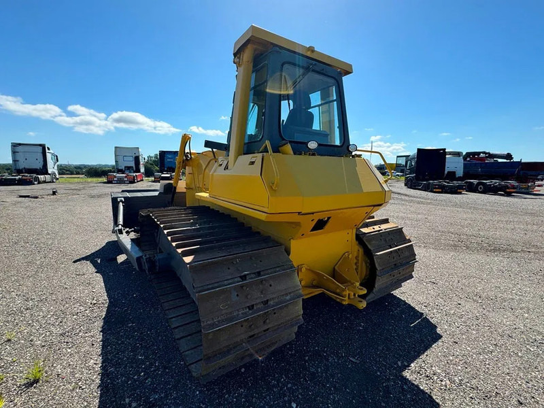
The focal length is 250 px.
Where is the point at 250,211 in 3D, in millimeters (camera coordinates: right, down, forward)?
(-204, 68, 2426)

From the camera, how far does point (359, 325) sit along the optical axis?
311 cm

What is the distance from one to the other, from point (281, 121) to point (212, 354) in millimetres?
2282

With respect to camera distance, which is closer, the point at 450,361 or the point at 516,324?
the point at 450,361

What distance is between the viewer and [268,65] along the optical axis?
2732 mm

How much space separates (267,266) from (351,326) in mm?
1600

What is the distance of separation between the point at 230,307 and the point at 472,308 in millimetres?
3551

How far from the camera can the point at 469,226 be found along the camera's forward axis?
27.3 ft

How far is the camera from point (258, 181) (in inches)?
92.4

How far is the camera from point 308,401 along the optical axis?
82.4 inches

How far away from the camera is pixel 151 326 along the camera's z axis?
9.91ft

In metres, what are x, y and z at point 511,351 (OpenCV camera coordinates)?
(2.52, 1.55, 2.69)

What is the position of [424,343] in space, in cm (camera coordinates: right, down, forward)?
(169, 154, 281)

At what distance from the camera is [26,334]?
2812 millimetres

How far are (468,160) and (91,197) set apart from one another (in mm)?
28693

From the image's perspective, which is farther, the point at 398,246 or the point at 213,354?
the point at 398,246

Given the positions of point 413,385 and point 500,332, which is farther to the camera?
point 500,332

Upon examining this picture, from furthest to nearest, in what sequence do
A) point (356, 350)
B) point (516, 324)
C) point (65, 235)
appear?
point (65, 235) → point (516, 324) → point (356, 350)

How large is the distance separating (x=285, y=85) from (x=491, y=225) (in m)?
9.45

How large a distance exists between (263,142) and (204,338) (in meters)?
1.90

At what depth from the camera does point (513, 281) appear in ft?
14.4

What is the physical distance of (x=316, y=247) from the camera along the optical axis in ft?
9.84

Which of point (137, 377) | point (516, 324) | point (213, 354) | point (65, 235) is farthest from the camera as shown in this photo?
point (65, 235)
